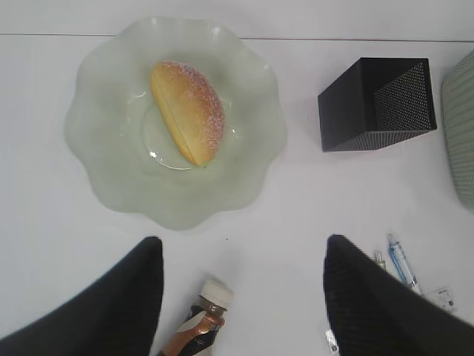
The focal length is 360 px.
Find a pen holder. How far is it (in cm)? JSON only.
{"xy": [378, 105], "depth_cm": 44.1}
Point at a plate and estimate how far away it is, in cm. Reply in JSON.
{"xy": [117, 133], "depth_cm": 39.6}
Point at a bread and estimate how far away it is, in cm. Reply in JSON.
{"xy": [188, 101], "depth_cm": 36.2}
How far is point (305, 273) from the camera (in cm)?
41.8
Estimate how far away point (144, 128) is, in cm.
41.2
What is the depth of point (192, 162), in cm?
38.2
